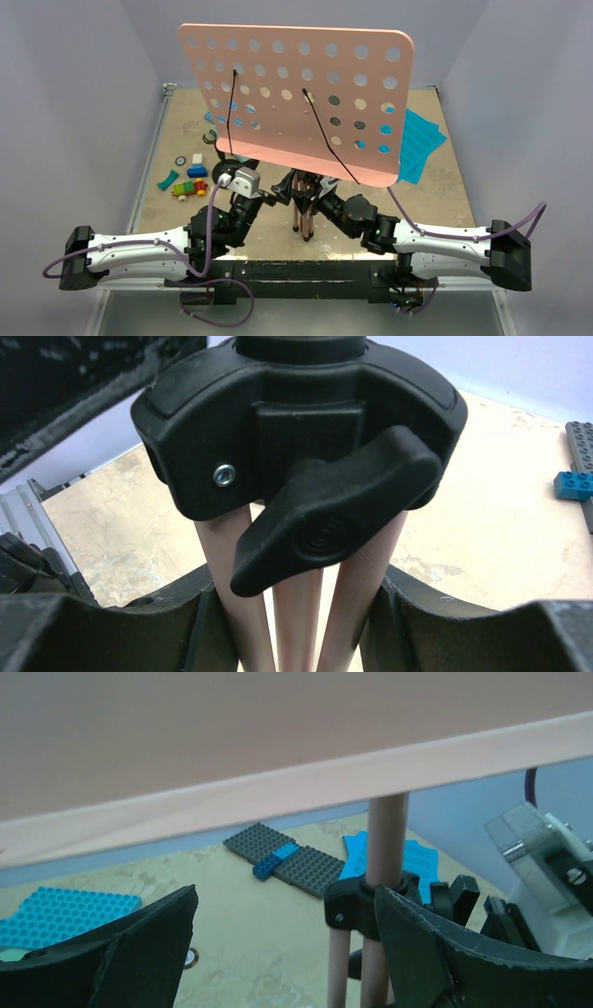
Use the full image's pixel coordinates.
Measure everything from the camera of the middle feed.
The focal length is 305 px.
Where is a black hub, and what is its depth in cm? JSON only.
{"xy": [300, 420], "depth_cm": 5.5}
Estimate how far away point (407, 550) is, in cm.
39.0
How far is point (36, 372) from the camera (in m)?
0.05
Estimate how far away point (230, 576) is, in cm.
8.2
